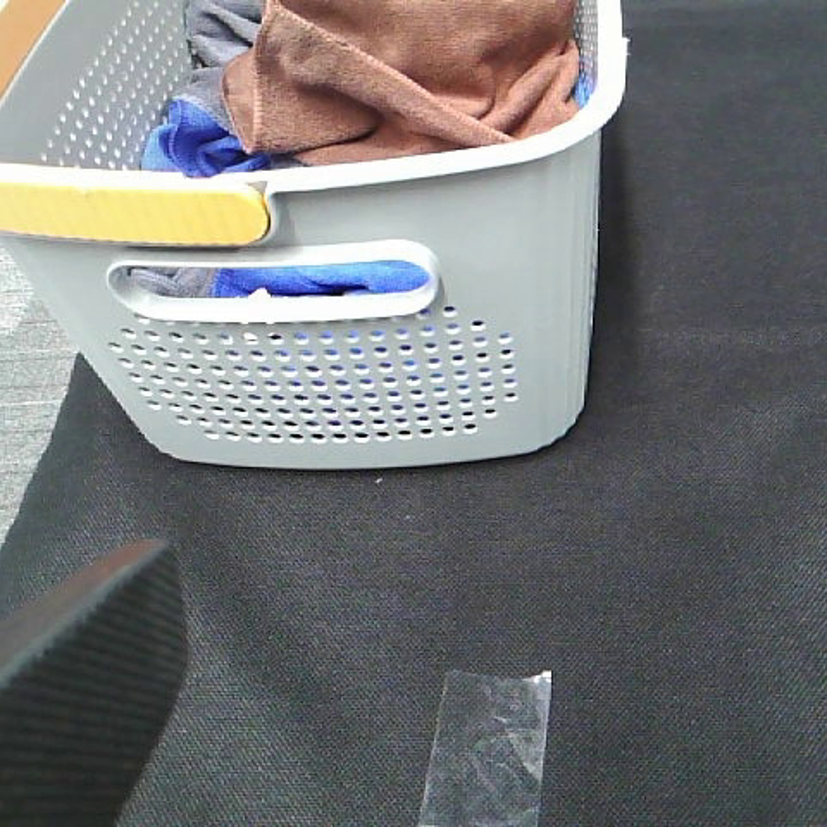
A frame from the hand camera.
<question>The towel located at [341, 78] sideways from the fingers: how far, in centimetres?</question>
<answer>About 8.6 cm left.</answer>
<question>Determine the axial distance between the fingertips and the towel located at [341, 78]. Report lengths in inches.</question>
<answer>Looks like 14.2 in.</answer>
